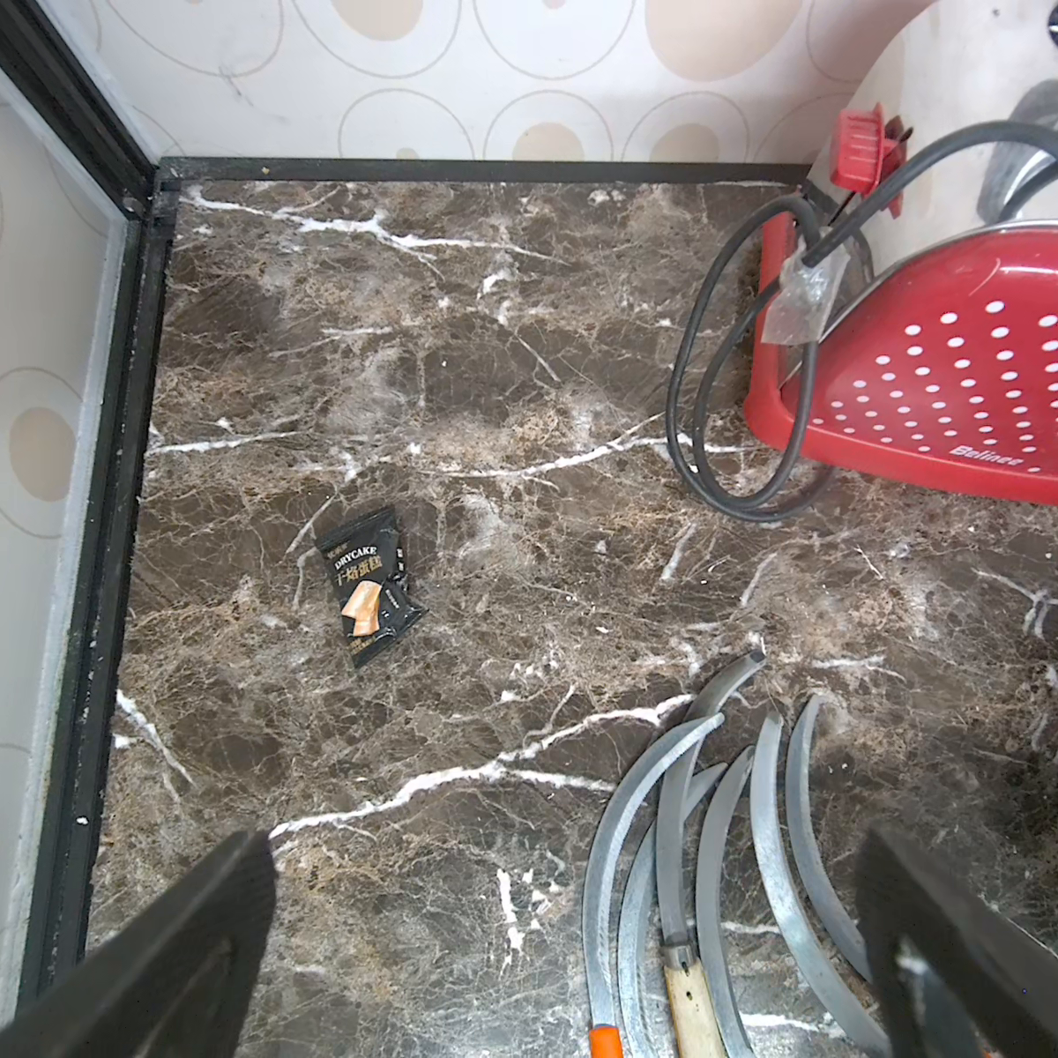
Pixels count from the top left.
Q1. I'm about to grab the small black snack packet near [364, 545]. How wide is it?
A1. 41 mm

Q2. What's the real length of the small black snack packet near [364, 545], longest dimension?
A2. 77 mm

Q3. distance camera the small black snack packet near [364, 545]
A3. 357 mm

